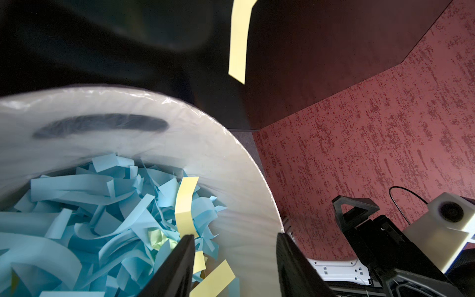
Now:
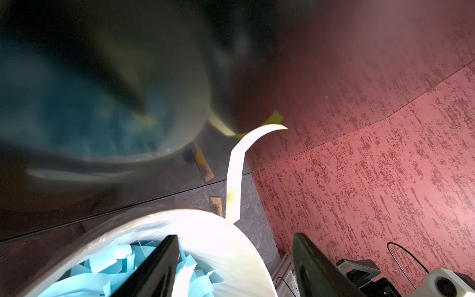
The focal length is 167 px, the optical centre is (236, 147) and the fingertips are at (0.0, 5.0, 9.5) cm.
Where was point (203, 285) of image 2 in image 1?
[206, 203]
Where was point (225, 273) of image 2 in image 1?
[227, 199]
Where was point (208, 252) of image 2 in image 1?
[210, 179]
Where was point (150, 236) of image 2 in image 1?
[153, 157]
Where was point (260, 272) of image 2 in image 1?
[262, 192]
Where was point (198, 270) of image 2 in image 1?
[200, 194]
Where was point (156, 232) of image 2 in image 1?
[159, 148]
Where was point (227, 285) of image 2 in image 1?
[230, 211]
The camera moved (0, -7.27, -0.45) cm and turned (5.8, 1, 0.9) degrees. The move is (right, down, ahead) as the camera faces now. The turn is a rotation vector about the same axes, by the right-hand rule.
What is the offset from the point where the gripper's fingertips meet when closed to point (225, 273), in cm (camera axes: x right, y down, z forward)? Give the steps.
Match in image 1: (227, 199)
Lens distortion: small, but non-square pixels can throw off triangulation
Estimated depth ≈ 23.5 cm
Right of the camera ≈ -1.5 cm
Down from the camera ≈ 16.7 cm
From the fingertips = (right, down, depth) - fingertips = (-1.5, 16.7, 23.5) - (0.0, 5.0, 9.5) = (-1.5, 11.7, 14.0) cm
Between the fingers? no
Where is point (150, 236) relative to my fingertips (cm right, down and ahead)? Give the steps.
Match in image 1: (153, 157)
Lens distortion: small
Corrected for the turn = (153, 157) rotated by (-5.8, -1, -0.9) degrees = (149, 176)
Shift in y = 176 - 236 = -60 px
Pixels from centre = 176 - 147 = 29 px
Depth = (focal length × move down - pixels from centre × move ahead) / shift = (167 × (-7.27) - 29 × (-0.45)) / (-60) = (-1214.09 - (-13.05)) / (-60) = -1201.04 / (-60) = 20.0 cm
Right of the camera ≈ -10.3 cm
Down from the camera ≈ 10.1 cm
From the fingertips = (right, down, depth) - fingertips = (-10.3, 10.1, 20.0) - (0.0, 5.0, 9.5) = (-10.3, 5.1, 10.5) cm
Between the fingers? no
